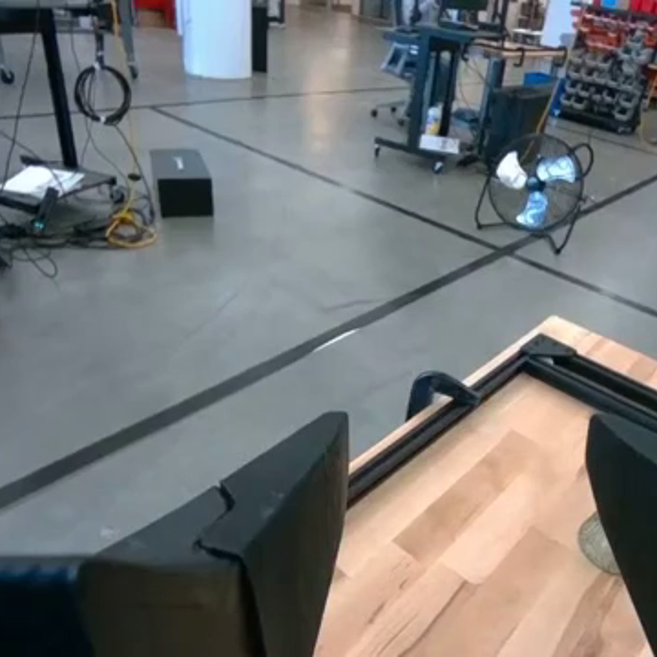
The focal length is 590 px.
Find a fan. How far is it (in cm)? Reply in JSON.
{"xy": [531, 188], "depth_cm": 345.4}
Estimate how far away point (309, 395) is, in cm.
204.6
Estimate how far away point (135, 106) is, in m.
4.726
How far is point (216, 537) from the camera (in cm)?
6.2
